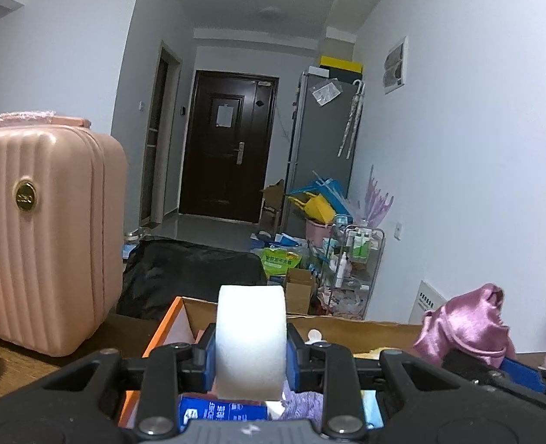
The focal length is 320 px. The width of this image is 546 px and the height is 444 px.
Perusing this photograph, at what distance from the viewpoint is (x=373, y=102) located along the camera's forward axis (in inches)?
93.25

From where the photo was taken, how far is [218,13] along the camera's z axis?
336.1 centimetres

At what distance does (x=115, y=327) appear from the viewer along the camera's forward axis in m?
0.360

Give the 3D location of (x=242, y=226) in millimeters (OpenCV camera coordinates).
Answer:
(-426, 56, 4534)

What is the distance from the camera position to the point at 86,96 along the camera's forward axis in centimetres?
217.0

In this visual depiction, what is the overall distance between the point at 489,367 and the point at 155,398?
164mm

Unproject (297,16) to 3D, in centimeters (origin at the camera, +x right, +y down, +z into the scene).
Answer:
(32.8, -242.8, 327.0)

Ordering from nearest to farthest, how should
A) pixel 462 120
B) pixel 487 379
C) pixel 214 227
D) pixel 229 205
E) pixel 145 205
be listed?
pixel 487 379
pixel 462 120
pixel 145 205
pixel 214 227
pixel 229 205

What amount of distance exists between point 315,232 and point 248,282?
5.072ft

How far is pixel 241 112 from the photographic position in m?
4.403

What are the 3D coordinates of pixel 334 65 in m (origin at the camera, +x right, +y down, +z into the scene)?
(0.592, -1.477, 2.765)

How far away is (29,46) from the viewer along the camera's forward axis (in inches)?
79.40

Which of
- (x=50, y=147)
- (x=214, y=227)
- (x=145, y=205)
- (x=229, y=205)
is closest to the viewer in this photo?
(x=50, y=147)

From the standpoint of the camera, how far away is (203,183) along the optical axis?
4.598m

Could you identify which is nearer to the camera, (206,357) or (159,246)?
(206,357)

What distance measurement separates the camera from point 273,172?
4.590 meters

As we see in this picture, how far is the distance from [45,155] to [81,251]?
9.7cm

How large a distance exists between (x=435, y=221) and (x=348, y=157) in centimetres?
161.6

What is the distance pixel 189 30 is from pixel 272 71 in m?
1.299

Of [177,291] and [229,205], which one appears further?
[229,205]

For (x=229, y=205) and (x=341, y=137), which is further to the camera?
(x=229, y=205)

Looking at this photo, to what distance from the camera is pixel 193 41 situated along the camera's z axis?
3.959 meters

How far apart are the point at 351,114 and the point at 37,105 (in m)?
2.762
